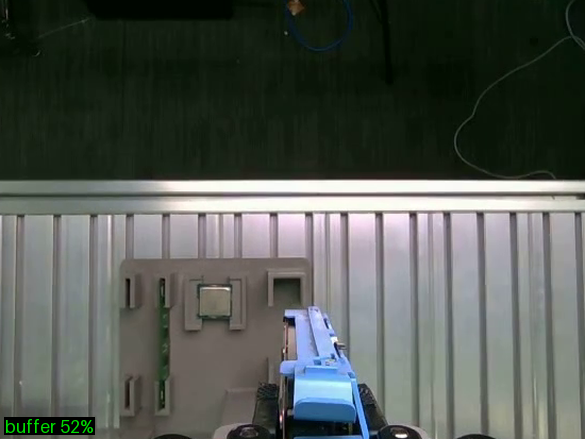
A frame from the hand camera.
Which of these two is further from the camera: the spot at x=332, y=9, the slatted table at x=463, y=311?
spot at x=332, y=9
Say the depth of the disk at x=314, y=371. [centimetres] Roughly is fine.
13
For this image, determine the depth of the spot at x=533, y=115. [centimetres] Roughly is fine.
135
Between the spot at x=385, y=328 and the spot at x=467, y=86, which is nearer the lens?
spot at x=385, y=328
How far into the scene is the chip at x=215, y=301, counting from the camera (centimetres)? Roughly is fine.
44
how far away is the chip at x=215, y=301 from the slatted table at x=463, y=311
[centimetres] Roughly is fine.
28
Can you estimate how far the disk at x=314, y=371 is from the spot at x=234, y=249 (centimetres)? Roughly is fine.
35
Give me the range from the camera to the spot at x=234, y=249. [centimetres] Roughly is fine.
47
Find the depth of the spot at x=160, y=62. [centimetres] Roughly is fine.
128
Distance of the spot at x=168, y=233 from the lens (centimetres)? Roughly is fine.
47
